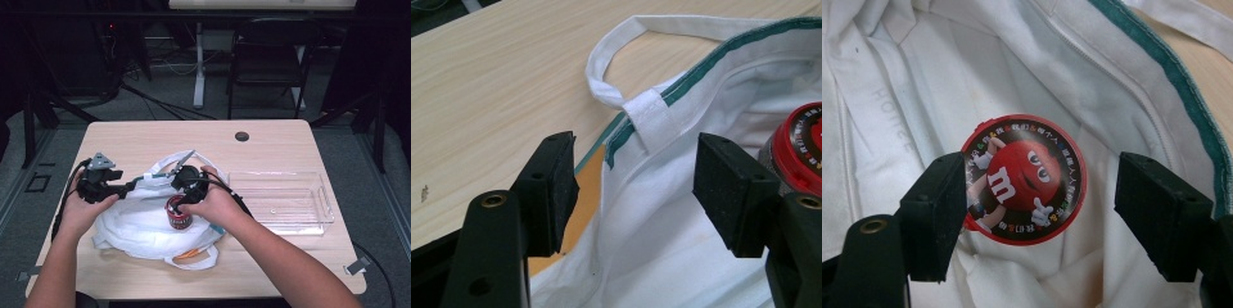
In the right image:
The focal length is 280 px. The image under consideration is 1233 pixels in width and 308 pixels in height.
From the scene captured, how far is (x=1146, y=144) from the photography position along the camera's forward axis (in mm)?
168

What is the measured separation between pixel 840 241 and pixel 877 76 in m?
0.116

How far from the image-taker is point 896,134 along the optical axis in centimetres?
19.1

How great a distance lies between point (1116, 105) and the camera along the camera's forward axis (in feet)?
0.571

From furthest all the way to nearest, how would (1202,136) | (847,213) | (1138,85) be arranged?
(847,213) > (1138,85) > (1202,136)

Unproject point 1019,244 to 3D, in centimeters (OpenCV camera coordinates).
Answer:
(-0.4, 4.1, 12.7)

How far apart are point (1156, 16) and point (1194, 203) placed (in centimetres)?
23.9

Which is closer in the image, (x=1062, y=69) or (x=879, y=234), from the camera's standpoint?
(x=879, y=234)

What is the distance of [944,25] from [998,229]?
190 mm

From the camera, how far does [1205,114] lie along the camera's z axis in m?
0.128

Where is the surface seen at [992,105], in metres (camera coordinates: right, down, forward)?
(-0.028, -0.038, 0.220)

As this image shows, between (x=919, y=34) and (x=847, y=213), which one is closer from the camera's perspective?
(x=847, y=213)

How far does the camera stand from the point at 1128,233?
16.5 centimetres

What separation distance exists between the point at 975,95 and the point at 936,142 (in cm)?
4.9

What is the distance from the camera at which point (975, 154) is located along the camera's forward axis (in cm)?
13.4

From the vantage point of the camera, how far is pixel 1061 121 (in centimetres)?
22.0

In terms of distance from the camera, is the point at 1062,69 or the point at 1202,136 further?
the point at 1062,69

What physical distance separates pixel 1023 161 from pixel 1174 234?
76mm

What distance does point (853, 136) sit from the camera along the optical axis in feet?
0.629

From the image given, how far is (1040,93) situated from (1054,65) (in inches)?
2.13

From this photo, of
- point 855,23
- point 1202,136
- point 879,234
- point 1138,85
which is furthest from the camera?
point 855,23

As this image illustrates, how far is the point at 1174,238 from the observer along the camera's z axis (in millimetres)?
70

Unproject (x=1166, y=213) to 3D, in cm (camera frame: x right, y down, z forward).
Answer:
(3.6, 1.5, 7.2)
